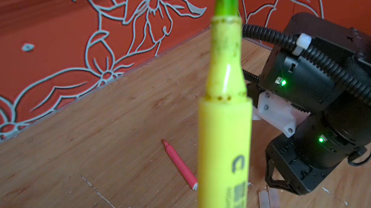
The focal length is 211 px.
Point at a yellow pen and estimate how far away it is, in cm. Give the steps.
Location: (225, 139)
Endpoints: (198, 144), (249, 145)
Size in the image = √((249 − 198)² + (145 − 144)²) = 51 px
True size ≈ 1.4 cm
Distance from the camera = focal length × true size ÷ size in the image = 211 × 1.4 ÷ 51 = 5.8 cm
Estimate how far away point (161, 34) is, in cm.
64.8
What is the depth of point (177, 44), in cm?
71.0
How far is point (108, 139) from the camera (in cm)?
43.4
